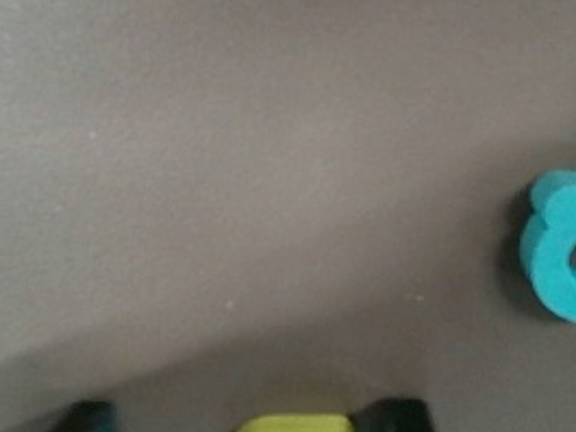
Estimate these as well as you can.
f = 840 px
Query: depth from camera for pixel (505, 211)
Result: Roughly 14.3 centimeters.
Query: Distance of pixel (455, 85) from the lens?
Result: Roughly 13.6 centimeters.
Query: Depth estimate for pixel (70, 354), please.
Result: Roughly 15.1 centimeters.
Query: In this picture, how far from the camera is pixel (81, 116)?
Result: Roughly 13.6 centimeters.
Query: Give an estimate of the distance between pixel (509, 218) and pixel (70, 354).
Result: Roughly 8.0 centimeters.
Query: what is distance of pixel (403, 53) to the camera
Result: Roughly 13.4 centimeters.
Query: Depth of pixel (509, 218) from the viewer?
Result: Roughly 14.4 centimeters.
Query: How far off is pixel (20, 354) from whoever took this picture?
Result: Roughly 15.1 centimeters.
